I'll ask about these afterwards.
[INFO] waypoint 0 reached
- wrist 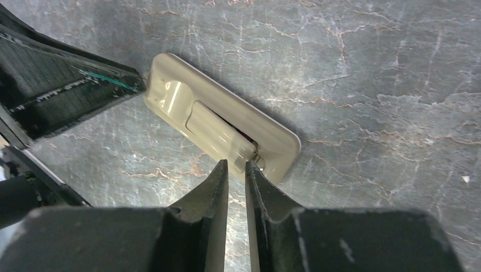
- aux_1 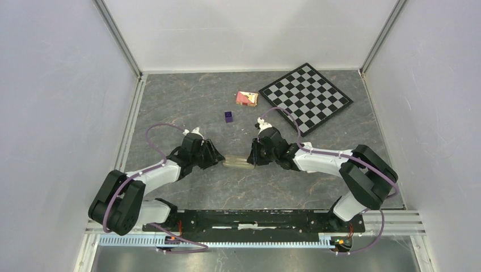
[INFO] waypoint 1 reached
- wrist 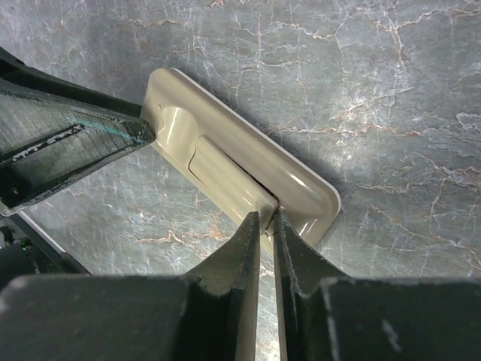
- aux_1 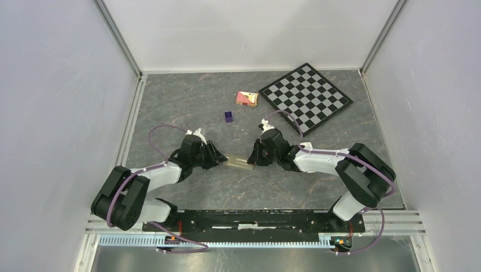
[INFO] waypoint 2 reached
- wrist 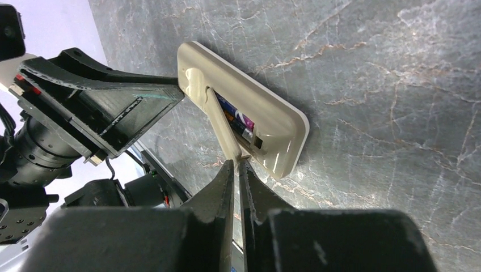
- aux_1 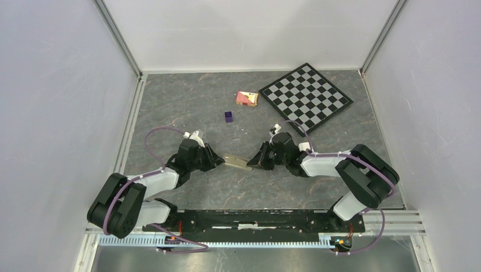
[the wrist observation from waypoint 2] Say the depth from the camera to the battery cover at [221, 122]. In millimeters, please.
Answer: 163 mm from the camera.
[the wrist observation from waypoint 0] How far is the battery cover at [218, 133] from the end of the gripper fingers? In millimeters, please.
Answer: The gap is 28 mm.
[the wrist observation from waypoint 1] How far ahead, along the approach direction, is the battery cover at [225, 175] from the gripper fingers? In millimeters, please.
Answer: 24 mm ahead.
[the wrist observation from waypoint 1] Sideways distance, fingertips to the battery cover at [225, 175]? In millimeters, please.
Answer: Looks like 21 mm left.
